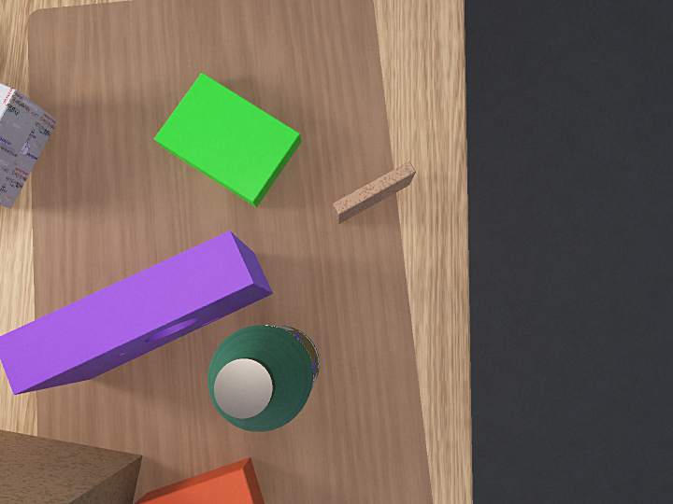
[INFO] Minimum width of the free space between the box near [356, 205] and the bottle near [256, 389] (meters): 0.100 m
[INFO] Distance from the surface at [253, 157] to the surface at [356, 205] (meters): 0.102 m
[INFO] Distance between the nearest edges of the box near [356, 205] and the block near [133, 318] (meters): 0.079 m
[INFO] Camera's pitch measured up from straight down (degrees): 8 deg
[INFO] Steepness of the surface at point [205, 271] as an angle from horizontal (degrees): 0 deg
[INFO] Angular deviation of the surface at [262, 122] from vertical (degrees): 90 deg
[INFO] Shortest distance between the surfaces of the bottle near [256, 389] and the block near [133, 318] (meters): 0.026 m
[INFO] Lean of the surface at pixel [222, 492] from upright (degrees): 90 deg
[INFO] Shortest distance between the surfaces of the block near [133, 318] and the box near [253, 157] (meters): 0.041 m
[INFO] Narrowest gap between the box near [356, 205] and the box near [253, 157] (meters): 0.061 m
